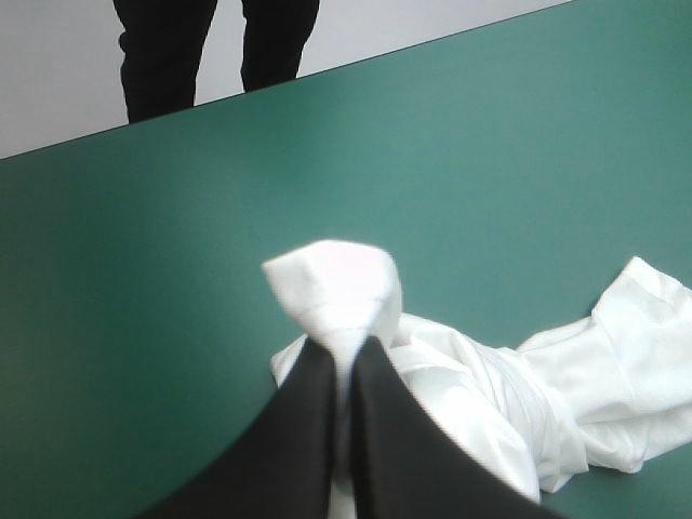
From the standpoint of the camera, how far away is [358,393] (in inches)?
3.64

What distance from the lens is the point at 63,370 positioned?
1.406 feet

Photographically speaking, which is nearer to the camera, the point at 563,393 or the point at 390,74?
the point at 563,393

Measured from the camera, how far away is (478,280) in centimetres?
46.9

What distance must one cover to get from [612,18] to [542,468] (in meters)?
0.527

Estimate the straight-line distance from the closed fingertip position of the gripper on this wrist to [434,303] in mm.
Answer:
348

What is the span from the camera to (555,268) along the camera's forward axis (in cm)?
47.6

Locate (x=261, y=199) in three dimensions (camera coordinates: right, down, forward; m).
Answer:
(-0.076, -0.032, 0.506)

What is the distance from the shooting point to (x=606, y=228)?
497mm

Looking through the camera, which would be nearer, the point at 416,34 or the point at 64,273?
the point at 64,273

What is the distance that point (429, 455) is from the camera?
72 millimetres

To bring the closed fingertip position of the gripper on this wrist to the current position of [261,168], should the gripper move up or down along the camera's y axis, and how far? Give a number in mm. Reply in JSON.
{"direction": "up", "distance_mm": 95}

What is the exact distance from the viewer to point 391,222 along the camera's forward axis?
1.630 feet

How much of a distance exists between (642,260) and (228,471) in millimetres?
500

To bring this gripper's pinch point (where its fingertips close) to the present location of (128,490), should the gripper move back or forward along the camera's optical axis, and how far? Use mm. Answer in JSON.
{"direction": "forward", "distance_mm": 267}

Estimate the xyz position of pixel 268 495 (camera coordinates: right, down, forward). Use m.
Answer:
(-0.008, 0.030, 0.062)

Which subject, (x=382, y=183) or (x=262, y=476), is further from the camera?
(x=382, y=183)

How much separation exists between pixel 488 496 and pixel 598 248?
476 millimetres

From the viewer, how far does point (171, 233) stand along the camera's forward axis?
486 millimetres

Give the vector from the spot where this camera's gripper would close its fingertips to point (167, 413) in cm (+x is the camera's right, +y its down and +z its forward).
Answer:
(-13.5, 10.7, 29.3)

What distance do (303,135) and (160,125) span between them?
0.144 meters

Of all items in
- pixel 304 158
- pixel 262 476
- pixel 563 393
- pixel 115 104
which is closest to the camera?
pixel 262 476

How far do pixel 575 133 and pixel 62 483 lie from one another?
55.0 cm

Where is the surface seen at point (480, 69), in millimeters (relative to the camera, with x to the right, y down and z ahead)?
(154, -181, 595)

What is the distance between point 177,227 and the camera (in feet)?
1.604

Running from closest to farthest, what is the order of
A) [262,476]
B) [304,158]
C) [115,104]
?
[262,476]
[304,158]
[115,104]

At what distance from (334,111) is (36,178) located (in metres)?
0.294
